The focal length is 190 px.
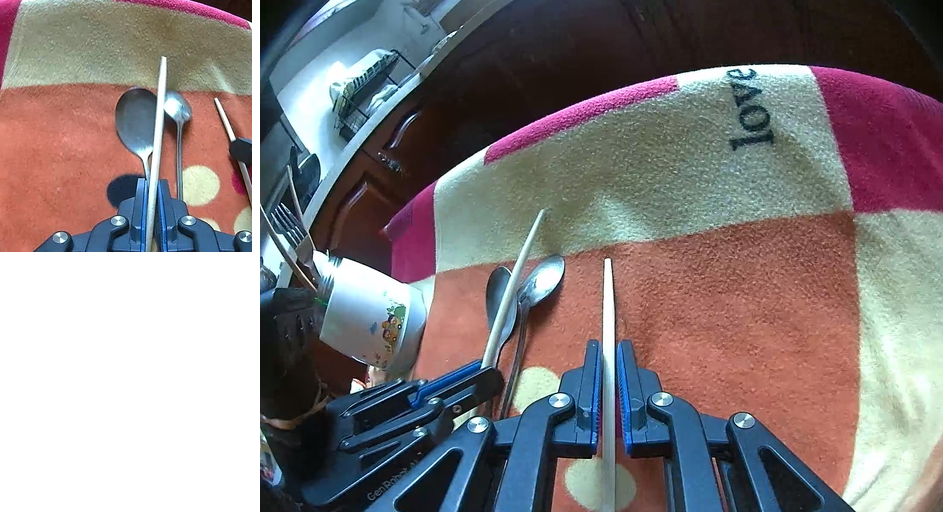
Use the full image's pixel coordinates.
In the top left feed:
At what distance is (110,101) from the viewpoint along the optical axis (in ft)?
0.496

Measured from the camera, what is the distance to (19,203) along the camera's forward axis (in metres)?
0.109

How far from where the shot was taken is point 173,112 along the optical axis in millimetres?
150

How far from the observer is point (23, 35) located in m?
0.141

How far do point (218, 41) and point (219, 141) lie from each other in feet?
0.349

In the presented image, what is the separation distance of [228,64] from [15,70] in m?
0.210

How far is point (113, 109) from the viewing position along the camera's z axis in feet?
0.490

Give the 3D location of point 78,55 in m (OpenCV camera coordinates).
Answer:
(-0.043, -0.062, 0.151)

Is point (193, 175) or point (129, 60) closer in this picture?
point (193, 175)

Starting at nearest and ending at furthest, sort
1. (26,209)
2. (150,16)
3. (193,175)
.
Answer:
(26,209)
(193,175)
(150,16)

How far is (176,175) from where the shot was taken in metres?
0.132

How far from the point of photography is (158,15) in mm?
154

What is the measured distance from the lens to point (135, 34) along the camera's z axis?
0.512 feet

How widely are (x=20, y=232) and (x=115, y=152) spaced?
94mm

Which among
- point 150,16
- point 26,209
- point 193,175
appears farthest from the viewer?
point 150,16

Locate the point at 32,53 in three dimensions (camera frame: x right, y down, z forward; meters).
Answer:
(-0.087, -0.066, 0.145)

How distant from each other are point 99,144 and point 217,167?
0.318 feet

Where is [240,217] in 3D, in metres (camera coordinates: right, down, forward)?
(0.094, 0.075, 0.119)

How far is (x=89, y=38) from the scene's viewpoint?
0.151m

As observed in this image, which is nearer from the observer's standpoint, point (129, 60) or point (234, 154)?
point (234, 154)

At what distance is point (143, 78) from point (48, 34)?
9.8 cm

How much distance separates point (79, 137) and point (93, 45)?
81 millimetres
